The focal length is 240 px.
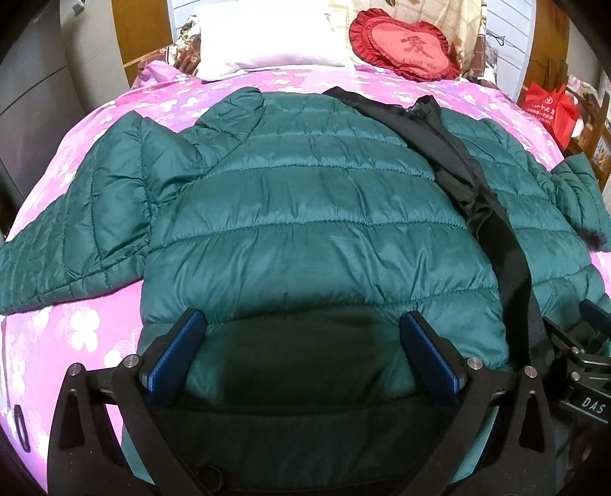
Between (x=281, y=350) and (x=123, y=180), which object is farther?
(x=123, y=180)

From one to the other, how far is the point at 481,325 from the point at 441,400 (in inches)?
1.96

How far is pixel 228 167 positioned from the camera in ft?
0.493

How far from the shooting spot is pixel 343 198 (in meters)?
0.136

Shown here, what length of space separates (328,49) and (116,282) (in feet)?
2.330

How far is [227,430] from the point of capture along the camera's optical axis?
0.212 ft

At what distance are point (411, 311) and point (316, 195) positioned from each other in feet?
0.274

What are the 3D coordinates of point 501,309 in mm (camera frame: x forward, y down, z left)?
(91, 32, -108)

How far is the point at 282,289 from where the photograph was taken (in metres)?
0.102

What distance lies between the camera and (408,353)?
86 mm

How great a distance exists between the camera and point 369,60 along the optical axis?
61.5 cm

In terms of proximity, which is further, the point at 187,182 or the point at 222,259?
the point at 187,182

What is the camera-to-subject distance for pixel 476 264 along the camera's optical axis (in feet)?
0.365

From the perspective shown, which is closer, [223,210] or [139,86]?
[223,210]

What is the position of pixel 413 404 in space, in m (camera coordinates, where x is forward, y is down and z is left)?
(0.071, 0.062, -0.044)

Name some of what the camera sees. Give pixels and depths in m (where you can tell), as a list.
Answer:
- red heart-shaped cushion (405, 44)
- pink flowered bedspread (88, 332)
- white pillow (267, 38)
- dark green quilted puffer jacket (306, 214): 0.128 m
- red bag (550, 111)

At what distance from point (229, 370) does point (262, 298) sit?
0.114 feet

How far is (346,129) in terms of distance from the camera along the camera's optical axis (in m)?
0.189
